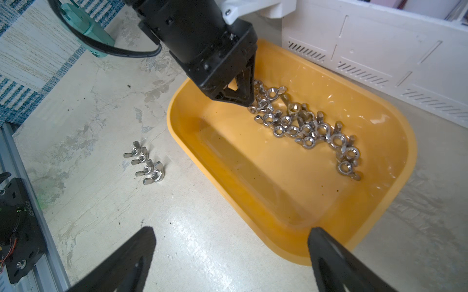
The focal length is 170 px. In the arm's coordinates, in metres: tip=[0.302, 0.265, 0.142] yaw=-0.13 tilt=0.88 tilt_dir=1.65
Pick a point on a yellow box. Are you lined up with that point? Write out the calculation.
Yellow box: at (280, 183)
Spot straight below the gripper: (249, 230)
Gap right in the image ≈ 0.034 m
Gap up in the image ≈ 0.050 m
Image right, in the arm's axes = (cos(yaw), sin(yaw)) = (cos(-0.13), sin(-0.13)) = (0.992, -0.130)
Image up, in the arm's axes = (-sin(yaw), cos(yaw)) = (0.130, 0.992)
Move = gap right × image right + gap up × image up = 0.034 × (0.992, -0.130) + 0.050 × (0.130, 0.992) = (0.040, 0.045) m
Target = tip + move = (0.302, 0.265) + (0.040, 0.045) = (0.342, 0.310) m
Length of the move = √(0.040² + 0.045²) = 0.060 m
Lined up (within 0.02 m)? 0.060 ≥ 0.02, so no
